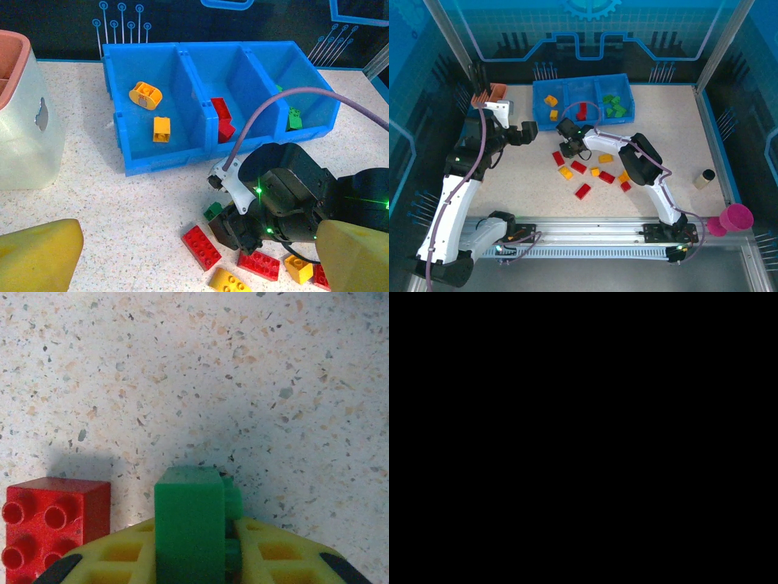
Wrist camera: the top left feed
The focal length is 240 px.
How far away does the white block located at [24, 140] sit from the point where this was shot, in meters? Around 0.29 meters
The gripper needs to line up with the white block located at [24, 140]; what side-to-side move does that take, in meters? Left 0.21 meters
